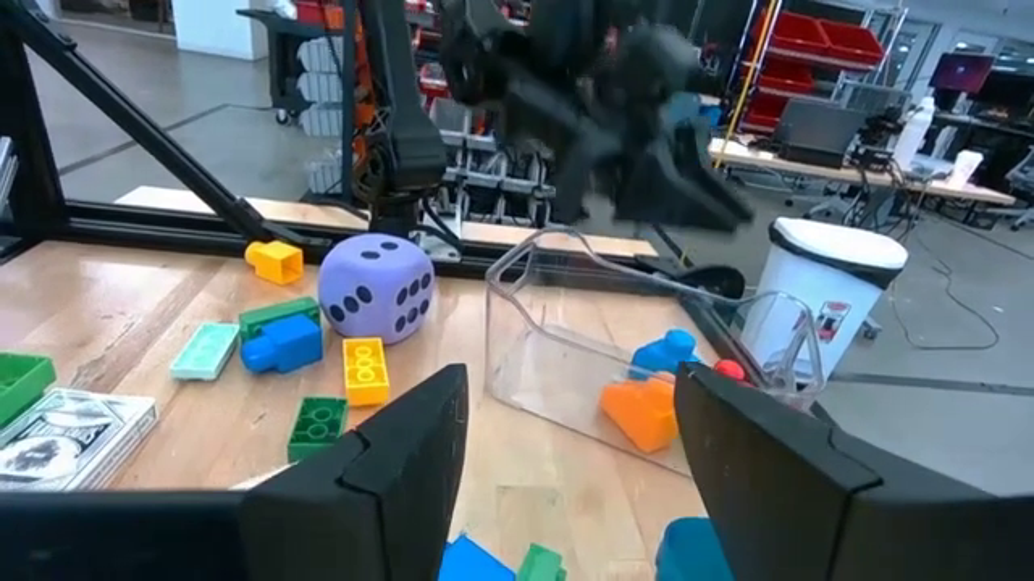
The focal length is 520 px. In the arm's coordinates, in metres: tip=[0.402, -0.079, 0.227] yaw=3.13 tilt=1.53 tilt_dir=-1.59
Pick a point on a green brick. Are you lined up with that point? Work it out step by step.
Green brick: at (256, 317)
Spot straight below the gripper: below the image
Gap right in the image ≈ -0.207 m
Gap up in the image ≈ 0.300 m
Image right, in the arm's axes = (cos(yaw), sin(yaw)) = (cos(3.13), sin(3.13)) = (-1.000, 0.012)
Image up, in the arm's axes = (-sin(yaw), cos(yaw)) = (-0.012, -1.000)
Move = gap right × image right + gap up × image up = -0.207 × (-1.000, 0.012) + 0.300 × (-0.012, -1.000) = (0.203, -0.302) m
Goal = tip + move = (0.402, -0.079) + (0.203, -0.302) = (0.605, -0.381) m
Distance to move = √(0.203² + (-0.302)²) = 0.364 m
Lined up (within 0.02 m)? 0.364 ≥ 0.02, so no
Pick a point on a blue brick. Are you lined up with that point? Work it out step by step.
Blue brick: at (285, 347)
Spot straight below the gripper: below the image
Gap right in the image ≈ -0.172 m
Gap up in the image ≈ 0.274 m
Image right, in the arm's axes = (cos(yaw), sin(yaw)) = (cos(3.13), sin(3.13)) = (-1.000, 0.012)
Image up, in the arm's axes = (-sin(yaw), cos(yaw)) = (-0.012, -1.000)
Move = gap right × image right + gap up × image up = -0.172 × (-1.000, 0.012) + 0.274 × (-0.012, -1.000) = (0.169, -0.276) m
Goal = tip + move = (0.402, -0.079) + (0.169, -0.276) = (0.571, -0.355) m
Distance to move = √(0.169² + (-0.276)²) = 0.324 m
Lined up (within 0.02 m)? 0.324 ≥ 0.02, so no
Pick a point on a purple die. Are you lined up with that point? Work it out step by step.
Purple die: at (375, 268)
Spot straight below the gripper: below the image
Gap right in the image ≈ -0.117 m
Gap up in the image ≈ 0.328 m
Image right, in the arm's axes = (cos(yaw), sin(yaw)) = (cos(3.13), sin(3.13)) = (-1.000, 0.012)
Image up, in the arm's axes = (-sin(yaw), cos(yaw)) = (-0.012, -1.000)
Move = gap right × image right + gap up × image up = -0.117 × (-1.000, 0.012) + 0.328 × (-0.012, -1.000) = (0.113, -0.329) m
Goal = tip + move = (0.402, -0.079) + (0.113, -0.329) = (0.515, -0.408) m
Distance to move = √(0.113² + (-0.329)²) = 0.348 m
Lined up (within 0.02 m)? 0.348 ≥ 0.02, so no
